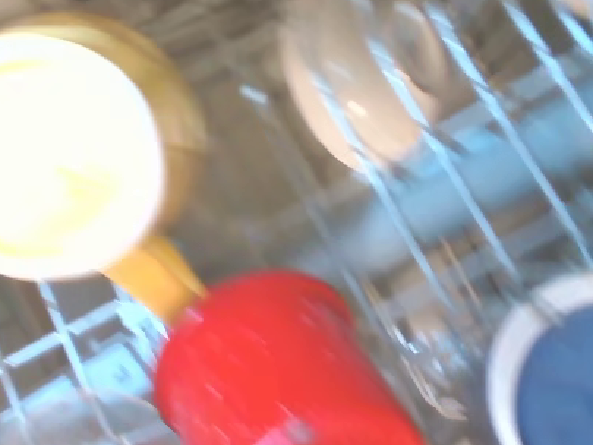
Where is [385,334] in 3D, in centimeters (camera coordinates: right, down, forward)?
(4.2, 5.3, 41.8)

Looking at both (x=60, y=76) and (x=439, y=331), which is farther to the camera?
(x=439, y=331)

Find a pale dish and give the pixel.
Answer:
(344, 68)

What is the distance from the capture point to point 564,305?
1.045 feet

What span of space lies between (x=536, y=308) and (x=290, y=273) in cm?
10.0

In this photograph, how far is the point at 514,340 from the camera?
318 millimetres

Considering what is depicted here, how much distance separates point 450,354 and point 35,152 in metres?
0.22

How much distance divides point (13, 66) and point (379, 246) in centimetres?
20.0

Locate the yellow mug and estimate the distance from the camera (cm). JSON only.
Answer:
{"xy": [53, 148], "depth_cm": 29.9}

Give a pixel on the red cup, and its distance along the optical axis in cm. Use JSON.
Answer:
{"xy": [287, 419], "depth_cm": 30.3}

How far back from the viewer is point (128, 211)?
0.30 metres

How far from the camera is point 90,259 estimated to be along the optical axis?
29.7 centimetres

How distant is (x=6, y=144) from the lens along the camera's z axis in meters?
0.30

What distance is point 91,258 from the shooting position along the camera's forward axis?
297 mm

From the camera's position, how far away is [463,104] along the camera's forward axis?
0.44 metres

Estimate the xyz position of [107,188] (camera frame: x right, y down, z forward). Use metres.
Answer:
(-0.065, -0.012, 0.300)

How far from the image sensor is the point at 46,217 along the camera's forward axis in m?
0.30

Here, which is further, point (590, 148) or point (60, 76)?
point (590, 148)

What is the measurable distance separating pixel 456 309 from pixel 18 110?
8.87 inches
